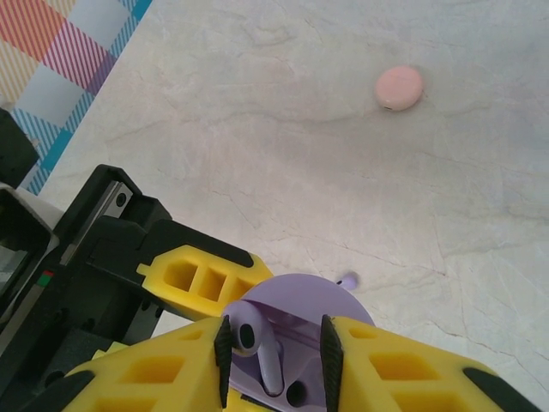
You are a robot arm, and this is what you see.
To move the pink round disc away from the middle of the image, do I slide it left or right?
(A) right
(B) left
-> (A) right
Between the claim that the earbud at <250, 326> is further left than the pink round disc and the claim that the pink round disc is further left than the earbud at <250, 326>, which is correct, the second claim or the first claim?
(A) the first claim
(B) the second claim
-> (A) the first claim
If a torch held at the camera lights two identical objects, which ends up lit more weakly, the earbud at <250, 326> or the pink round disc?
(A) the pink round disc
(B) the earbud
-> (A) the pink round disc
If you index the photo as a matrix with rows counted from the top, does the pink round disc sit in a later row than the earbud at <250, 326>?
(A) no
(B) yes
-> (A) no
